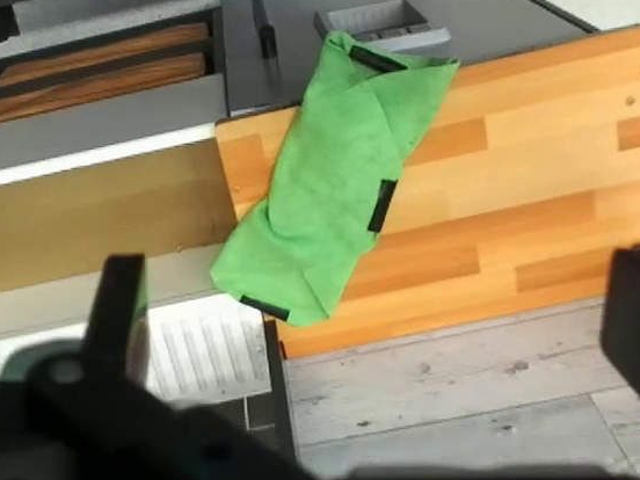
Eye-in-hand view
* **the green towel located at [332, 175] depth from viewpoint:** 724 millimetres.
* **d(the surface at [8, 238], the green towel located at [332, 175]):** 348 millimetres.
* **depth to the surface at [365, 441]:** 707 millimetres.
